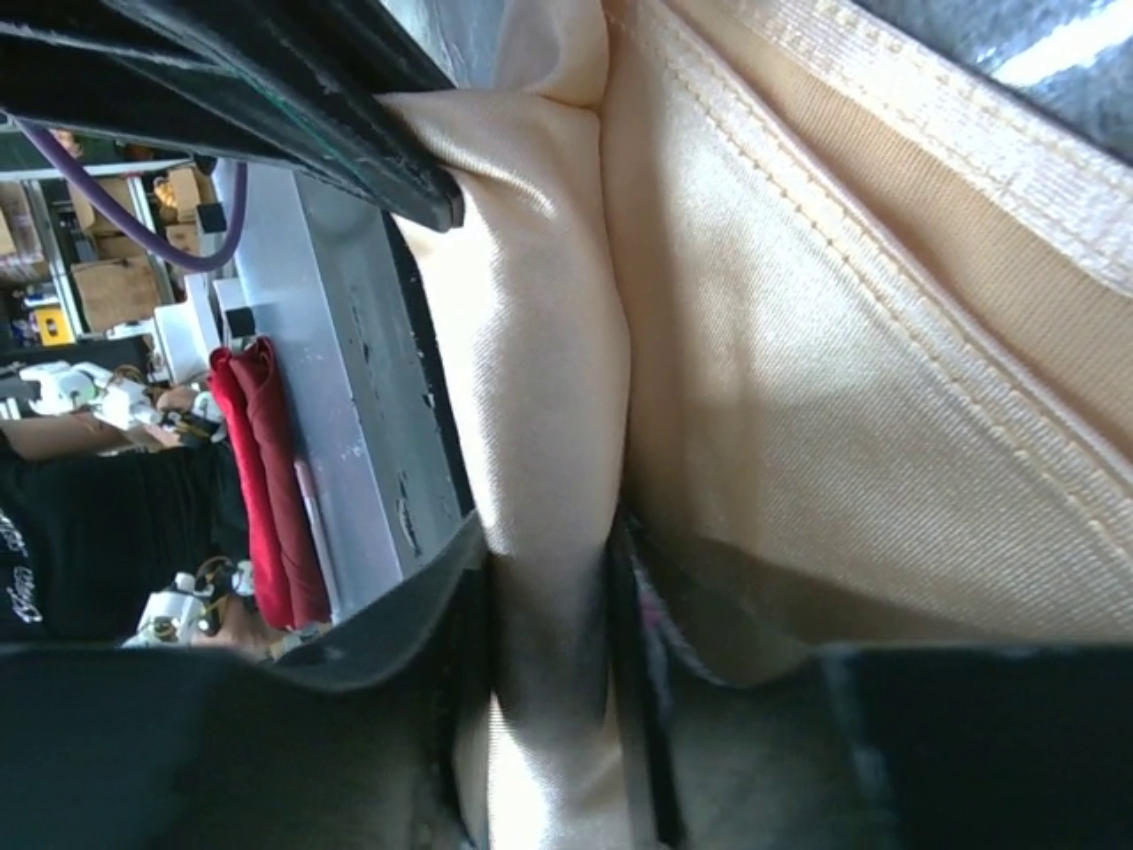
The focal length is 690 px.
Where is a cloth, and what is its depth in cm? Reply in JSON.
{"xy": [245, 381], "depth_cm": 59.7}
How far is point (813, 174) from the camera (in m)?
0.087
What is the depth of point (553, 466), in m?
0.113
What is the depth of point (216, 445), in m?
1.037
